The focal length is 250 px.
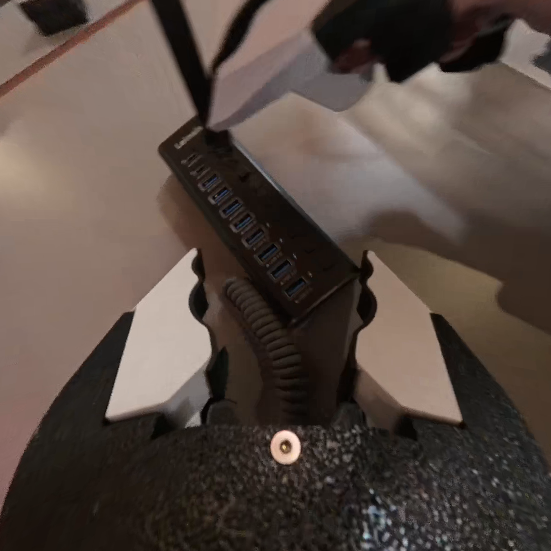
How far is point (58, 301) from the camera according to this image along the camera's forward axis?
0.185 m

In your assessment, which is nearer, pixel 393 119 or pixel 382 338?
pixel 382 338

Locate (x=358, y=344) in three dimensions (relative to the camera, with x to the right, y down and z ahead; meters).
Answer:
(0.025, 0.021, 0.076)

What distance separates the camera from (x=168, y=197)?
20.1 centimetres

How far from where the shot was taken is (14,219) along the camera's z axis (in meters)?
0.217

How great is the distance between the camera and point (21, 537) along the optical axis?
0.043m

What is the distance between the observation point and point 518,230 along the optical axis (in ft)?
0.500

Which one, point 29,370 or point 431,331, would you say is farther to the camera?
point 29,370

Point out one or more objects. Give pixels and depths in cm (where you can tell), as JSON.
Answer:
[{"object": "long black USB hub", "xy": [252, 221], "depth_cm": 15.6}, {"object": "coiled black cable", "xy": [268, 337]}]

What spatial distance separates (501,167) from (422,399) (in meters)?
0.191

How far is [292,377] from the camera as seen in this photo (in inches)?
5.49

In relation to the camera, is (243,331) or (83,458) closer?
(83,458)

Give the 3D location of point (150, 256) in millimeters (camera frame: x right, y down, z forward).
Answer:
(-91, -14, 186)

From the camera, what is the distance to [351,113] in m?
0.202

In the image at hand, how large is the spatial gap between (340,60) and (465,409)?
120mm

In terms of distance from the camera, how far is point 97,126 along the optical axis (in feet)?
0.786

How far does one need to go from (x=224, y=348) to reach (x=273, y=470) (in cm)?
11.4

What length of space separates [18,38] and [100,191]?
28.8 cm
